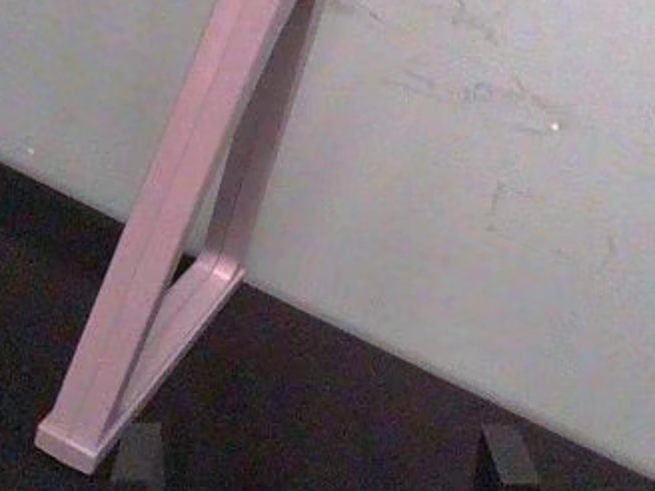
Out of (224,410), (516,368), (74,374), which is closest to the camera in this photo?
(74,374)

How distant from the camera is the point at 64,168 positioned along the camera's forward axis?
460mm

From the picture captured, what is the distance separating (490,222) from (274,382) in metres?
0.138

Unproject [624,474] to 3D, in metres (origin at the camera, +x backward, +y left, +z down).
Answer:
(-0.437, -0.159, 0.122)

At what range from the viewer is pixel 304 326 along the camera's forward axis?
437 mm

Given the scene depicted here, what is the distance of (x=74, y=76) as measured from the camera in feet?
1.429

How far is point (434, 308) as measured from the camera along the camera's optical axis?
0.439m

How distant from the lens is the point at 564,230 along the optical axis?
408 mm

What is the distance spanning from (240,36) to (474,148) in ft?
0.578

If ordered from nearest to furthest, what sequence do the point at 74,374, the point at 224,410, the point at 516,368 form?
the point at 74,374
the point at 224,410
the point at 516,368

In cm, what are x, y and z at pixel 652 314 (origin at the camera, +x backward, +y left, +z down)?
(-41.5, -16.7, 3.5)

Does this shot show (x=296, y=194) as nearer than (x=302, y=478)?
No

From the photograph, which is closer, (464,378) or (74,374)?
(74,374)

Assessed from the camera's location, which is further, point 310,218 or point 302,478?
point 310,218

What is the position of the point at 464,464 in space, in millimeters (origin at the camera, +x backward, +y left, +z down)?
(-393, -66, 106)

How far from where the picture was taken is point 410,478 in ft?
1.215

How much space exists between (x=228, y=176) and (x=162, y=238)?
0.385 feet

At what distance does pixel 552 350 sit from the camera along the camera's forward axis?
0.435 m

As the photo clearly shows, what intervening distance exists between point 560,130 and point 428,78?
0.069 m

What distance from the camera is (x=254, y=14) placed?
257mm

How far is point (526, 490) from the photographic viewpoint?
0.150m

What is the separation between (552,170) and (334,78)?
11.9 centimetres

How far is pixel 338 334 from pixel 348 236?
0.181 ft
